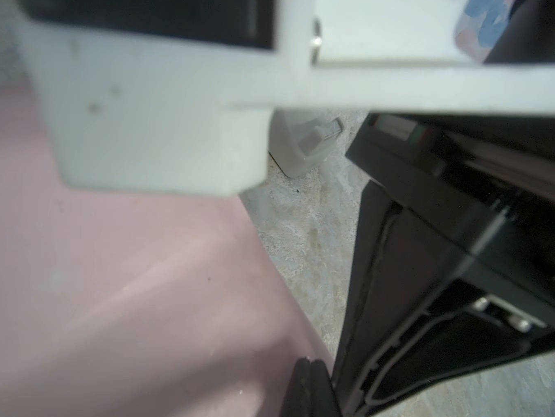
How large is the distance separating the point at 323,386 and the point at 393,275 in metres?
0.036

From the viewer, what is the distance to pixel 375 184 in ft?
0.280

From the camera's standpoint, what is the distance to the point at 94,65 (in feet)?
0.130

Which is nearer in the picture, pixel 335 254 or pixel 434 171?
pixel 434 171

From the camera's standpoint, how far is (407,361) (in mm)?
95

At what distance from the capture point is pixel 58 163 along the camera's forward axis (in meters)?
0.045

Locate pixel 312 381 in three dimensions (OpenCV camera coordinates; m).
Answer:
(0.011, 0.047, 0.079)

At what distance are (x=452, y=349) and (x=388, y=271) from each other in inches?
1.78

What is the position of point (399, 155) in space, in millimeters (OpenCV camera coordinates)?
(37, -15, 79)

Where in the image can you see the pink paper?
[96,282]

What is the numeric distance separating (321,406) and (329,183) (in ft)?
0.646

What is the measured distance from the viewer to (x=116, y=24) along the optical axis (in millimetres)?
37

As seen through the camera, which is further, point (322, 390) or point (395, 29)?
point (322, 390)

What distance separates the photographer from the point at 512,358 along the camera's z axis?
0.255ft

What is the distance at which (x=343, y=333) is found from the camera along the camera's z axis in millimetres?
95

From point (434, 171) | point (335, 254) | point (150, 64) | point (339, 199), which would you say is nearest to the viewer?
point (150, 64)

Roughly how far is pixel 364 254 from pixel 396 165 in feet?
0.091

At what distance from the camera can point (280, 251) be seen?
0.660ft
